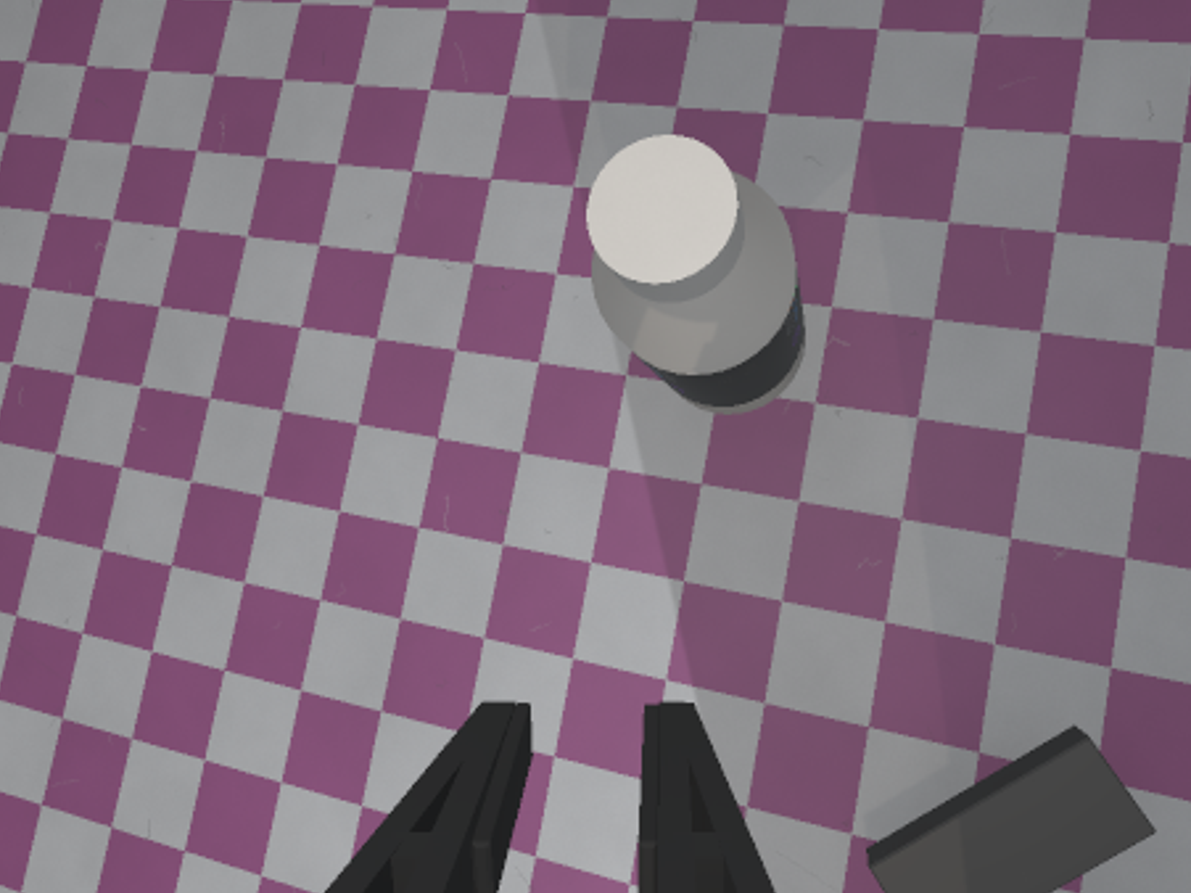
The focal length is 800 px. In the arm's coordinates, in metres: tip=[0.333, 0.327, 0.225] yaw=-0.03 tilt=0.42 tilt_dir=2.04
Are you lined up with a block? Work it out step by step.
Block: pixel (1007, 841)
Where the gripper would land: (727, 622)
Offset right in the image: about 0.077 m
Offset up in the image: about -0.054 m
Image right, in the arm's axes = (cos(yaw), sin(yaw)) = (cos(-0.03), sin(-0.03)) = (1.000, -0.030)
Image up, in the arm's axes = (-sin(yaw), cos(yaw)) = (0.030, 1.000)
Move = offset right * image right + offset up * image up = 0.077 * (1.000, -0.030) + (-0.054) * (0.030, 1.000) = (0.075, -0.056) m
Target = tip + move = (0.333, 0.327) + (0.075, -0.056) = (0.408, 0.271) m
Distance to move = sqrt(0.075^2 + (-0.056)^2) = 0.094 m
Lined up (within 0.02 m)? 0.094 >= 0.02, so no
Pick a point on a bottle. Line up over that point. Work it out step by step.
Bottle: pixel (695, 273)
Where the gripper would land: (727, 622)
Offset right in the image: about 0.008 m, ignoring height (the point only appears left of the landing spot because of the viewpoint)
Offset up in the image: about 0.075 m
Image right, in the arm's axes = (cos(yaw), sin(yaw)) = (cos(-0.03), sin(-0.03)) = (1.000, -0.030)
Image up, in the arm's axes = (-sin(yaw), cos(yaw)) = (0.030, 1.000)
Move = offset right * image right + offset up * image up = 0.008 * (1.000, -0.030) + 0.075 * (0.030, 1.000) = (0.010, 0.075) m
Target = tip + move = (0.333, 0.327) + (0.010, 0.075) = (0.343, 0.402) m
Distance to move = sqrt(0.010^2 + 0.075^2) = 0.076 m
Lined up before the move (within 0.02 m)? 0.076 >= 0.02, so no
